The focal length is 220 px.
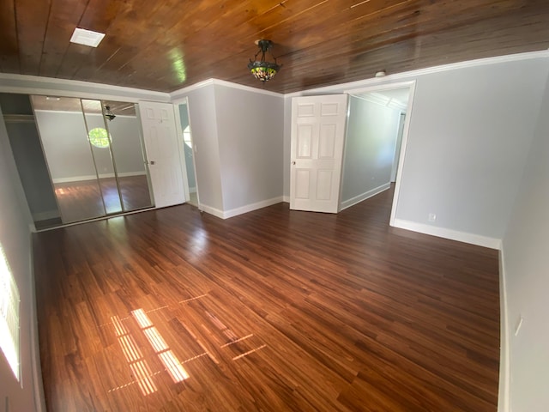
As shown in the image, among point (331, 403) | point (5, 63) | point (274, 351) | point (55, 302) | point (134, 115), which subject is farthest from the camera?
point (134, 115)

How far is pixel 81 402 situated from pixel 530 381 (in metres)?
2.30

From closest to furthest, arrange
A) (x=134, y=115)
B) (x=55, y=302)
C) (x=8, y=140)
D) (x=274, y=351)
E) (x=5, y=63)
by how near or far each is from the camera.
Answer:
(x=274, y=351)
(x=55, y=302)
(x=5, y=63)
(x=8, y=140)
(x=134, y=115)

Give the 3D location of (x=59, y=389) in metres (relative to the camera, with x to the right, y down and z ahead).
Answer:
(-1.28, 1.09, 1.33)

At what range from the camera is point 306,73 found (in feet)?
10.9

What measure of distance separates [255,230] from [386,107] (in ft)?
14.6

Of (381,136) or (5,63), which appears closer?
(5,63)

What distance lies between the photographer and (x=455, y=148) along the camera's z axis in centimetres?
308

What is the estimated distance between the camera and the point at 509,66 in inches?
103

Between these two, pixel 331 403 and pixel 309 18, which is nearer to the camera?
pixel 331 403

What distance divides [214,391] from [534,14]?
3464mm

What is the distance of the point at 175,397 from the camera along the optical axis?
1294mm

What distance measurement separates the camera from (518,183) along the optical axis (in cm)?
274

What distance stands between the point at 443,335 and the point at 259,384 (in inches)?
56.7

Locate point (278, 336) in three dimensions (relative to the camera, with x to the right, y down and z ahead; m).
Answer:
(0.03, 1.00, 1.70)

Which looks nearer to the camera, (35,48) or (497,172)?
(35,48)

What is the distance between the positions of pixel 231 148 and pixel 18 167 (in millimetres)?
3515

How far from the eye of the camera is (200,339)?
5.51ft

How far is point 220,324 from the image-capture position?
181 centimetres

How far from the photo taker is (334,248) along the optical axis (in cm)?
306

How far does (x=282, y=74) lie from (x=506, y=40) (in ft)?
8.12

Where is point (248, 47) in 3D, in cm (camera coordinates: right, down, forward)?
(-28, -168, 237)

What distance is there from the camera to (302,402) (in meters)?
1.27
